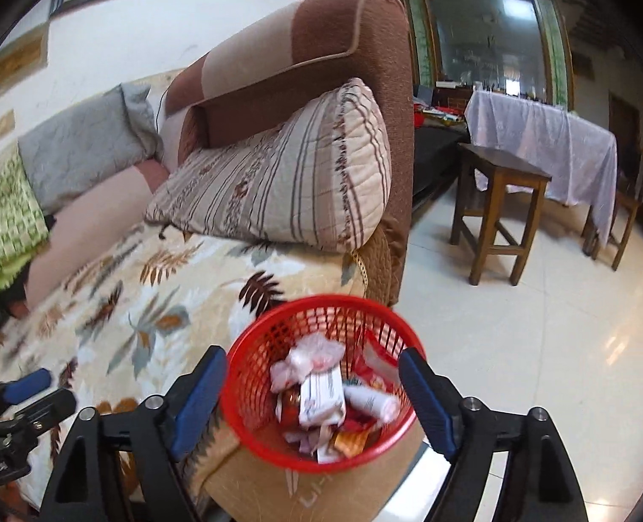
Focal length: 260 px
the surface at <376, 343> depth estimate:
284 mm
depth at the surface at <289, 217>:
404 mm
the surface at <237, 244> depth estimate:
483 mm
est. distance the surface at <512, 316> to the surface at <328, 160>:
861 mm
depth reading for the surface at <336, 273>:
403 mm
depth of the surface at <191, 414>:
69 mm
depth gap the surface at <512, 316> vs the surface at <328, 160>:
380 mm
